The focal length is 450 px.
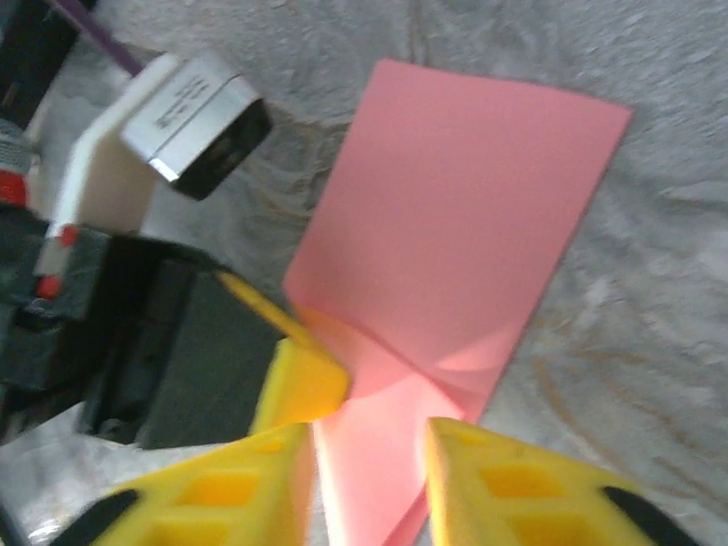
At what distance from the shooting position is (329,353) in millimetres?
178

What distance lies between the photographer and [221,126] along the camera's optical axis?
141 millimetres

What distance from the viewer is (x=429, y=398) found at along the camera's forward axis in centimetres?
15.5

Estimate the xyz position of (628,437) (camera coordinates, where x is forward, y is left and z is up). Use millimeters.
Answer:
(123, -73, -46)

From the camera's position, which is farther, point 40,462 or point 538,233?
point 40,462

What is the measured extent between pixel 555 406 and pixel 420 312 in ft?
0.18

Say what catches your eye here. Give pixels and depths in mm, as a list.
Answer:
- sheet (466,216): 156 mm
- black-and-white box (192,121): 140 mm

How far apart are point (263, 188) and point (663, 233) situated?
163mm

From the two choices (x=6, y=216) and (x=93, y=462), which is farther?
(x=93, y=462)

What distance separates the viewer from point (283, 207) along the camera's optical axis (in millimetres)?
204

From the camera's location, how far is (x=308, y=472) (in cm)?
8.5

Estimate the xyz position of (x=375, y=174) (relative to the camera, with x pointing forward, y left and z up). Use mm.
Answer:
(179, -4, 40)

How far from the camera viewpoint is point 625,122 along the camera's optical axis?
133 mm

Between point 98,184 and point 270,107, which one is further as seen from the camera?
point 270,107

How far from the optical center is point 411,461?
14.9 centimetres

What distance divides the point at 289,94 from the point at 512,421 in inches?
6.75

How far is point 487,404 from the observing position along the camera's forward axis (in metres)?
0.14

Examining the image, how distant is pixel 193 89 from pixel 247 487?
122 millimetres
